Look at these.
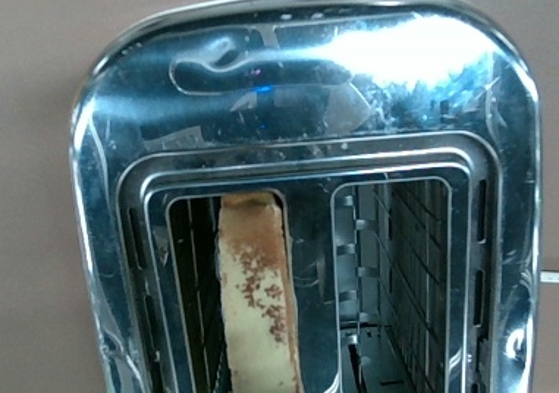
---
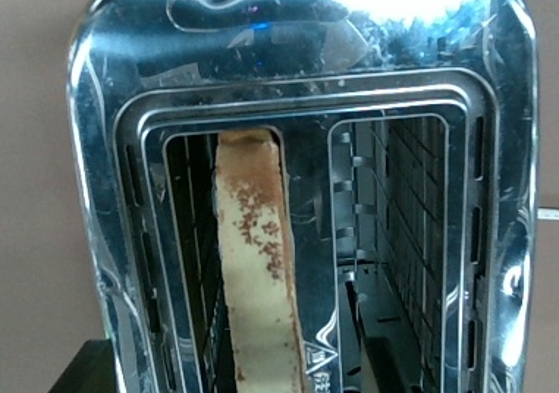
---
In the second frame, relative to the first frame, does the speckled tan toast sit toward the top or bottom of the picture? top
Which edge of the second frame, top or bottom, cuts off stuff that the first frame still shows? top
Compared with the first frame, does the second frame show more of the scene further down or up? down
